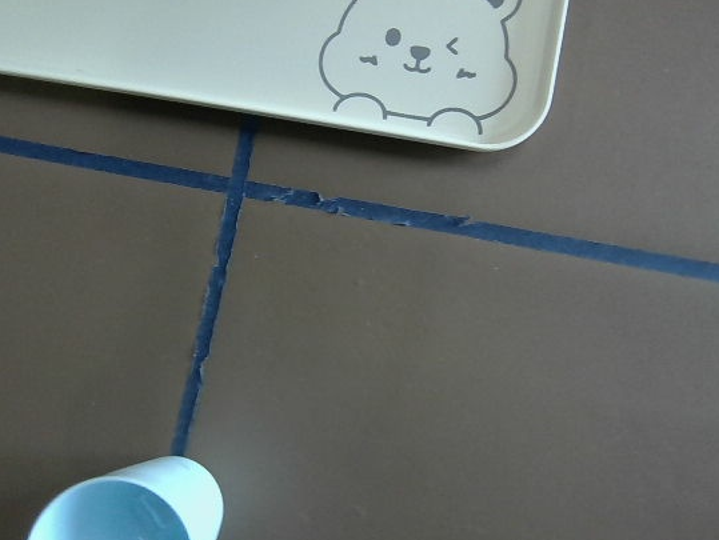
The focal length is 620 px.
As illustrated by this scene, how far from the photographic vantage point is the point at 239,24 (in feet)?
1.175

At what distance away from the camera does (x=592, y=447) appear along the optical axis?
13.37 inches

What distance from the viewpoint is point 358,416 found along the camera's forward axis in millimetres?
345

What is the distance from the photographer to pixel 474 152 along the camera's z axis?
1.149 ft

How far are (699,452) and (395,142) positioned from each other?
0.236m

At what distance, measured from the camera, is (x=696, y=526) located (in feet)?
1.100

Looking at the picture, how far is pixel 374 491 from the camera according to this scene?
0.342 meters

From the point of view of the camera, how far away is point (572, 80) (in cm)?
35.1

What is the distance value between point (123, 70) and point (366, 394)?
236mm

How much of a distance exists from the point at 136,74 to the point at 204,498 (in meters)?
0.241

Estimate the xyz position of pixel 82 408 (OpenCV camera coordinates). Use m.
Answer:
(-0.159, 0.079, 0.350)

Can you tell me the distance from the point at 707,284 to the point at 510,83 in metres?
0.155

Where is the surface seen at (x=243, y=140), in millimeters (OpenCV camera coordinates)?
(-67, -75, 355)

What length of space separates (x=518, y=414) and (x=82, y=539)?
23.3 centimetres

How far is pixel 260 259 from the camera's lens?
1.152 feet

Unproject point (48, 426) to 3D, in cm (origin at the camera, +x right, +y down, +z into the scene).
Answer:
(-17.8, 9.0, 35.0)

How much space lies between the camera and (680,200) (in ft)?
1.132

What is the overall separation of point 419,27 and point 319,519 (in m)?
0.284
